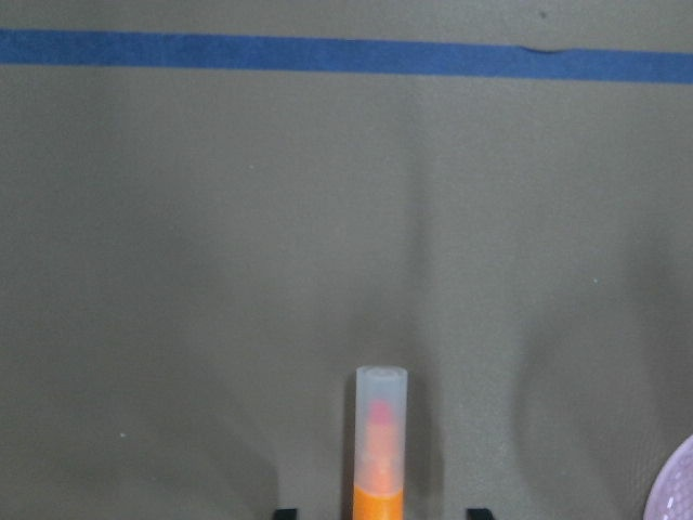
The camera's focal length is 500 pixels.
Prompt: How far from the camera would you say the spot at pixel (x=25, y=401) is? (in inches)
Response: The camera is 6.0 inches from the spot at pixel (x=25, y=401).

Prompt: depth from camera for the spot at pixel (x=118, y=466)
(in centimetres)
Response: The depth is 15.6 centimetres.

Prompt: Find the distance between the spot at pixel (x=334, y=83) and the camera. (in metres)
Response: 0.156 metres.

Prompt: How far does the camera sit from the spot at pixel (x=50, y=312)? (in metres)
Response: Looks like 0.152 metres.

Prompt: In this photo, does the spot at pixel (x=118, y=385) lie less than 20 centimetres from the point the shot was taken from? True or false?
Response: True.

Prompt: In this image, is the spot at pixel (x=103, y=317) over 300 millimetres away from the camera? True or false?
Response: False.

